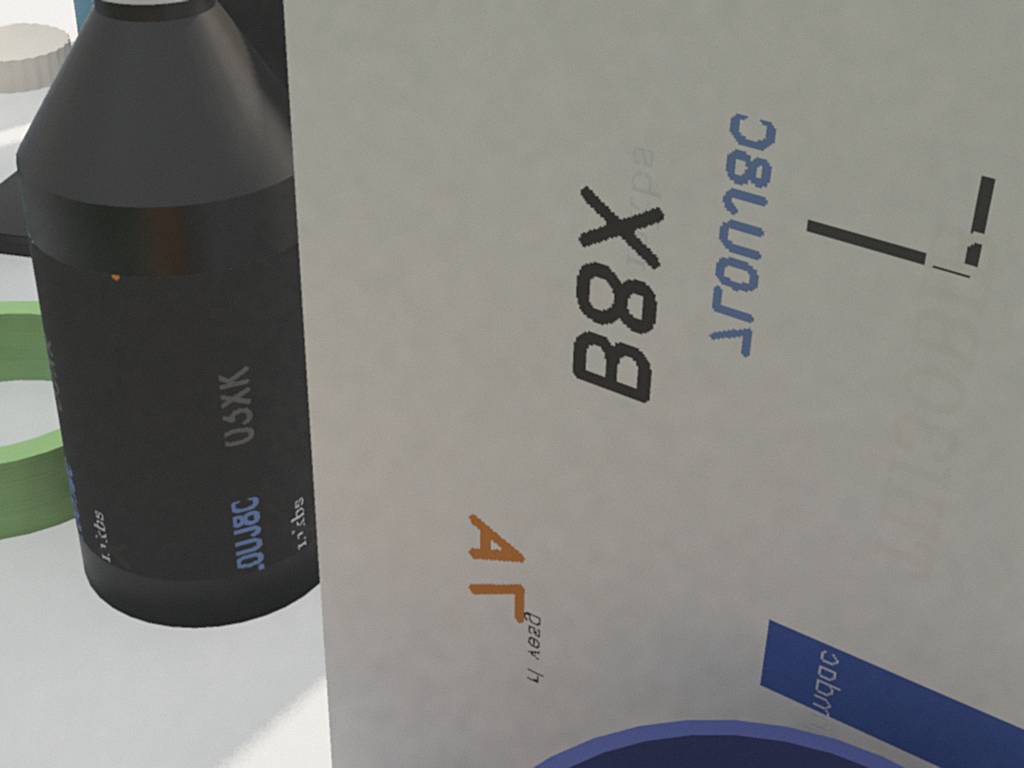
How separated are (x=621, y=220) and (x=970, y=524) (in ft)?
0.210

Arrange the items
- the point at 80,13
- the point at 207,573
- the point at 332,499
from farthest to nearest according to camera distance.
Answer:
1. the point at 80,13
2. the point at 207,573
3. the point at 332,499

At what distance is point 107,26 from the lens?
313 millimetres

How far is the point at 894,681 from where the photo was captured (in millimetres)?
221

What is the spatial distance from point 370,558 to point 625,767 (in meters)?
0.088

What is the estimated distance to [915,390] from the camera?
0.197 metres

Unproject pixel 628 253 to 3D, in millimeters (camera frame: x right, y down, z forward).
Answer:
(17, -19, 216)

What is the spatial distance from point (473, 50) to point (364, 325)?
0.058 meters

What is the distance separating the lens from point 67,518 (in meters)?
0.407

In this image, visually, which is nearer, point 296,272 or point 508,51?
point 508,51

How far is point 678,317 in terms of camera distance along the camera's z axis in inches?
8.48

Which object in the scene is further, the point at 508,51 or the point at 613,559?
the point at 613,559

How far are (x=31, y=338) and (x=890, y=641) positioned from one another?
32.2 centimetres

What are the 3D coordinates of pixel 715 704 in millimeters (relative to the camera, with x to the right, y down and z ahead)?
(34, 53, 245)

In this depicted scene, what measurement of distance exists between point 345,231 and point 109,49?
0.097 m

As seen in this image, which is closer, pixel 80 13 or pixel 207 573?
pixel 207 573

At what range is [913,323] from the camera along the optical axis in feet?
0.635

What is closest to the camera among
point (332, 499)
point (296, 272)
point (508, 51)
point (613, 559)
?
point (508, 51)

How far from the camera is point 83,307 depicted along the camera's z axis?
327 mm

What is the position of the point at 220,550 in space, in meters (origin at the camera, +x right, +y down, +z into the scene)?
(-0.070, 0.040, 0.359)

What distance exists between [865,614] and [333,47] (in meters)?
0.118

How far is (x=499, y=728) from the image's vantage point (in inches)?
11.09

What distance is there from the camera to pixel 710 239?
206mm
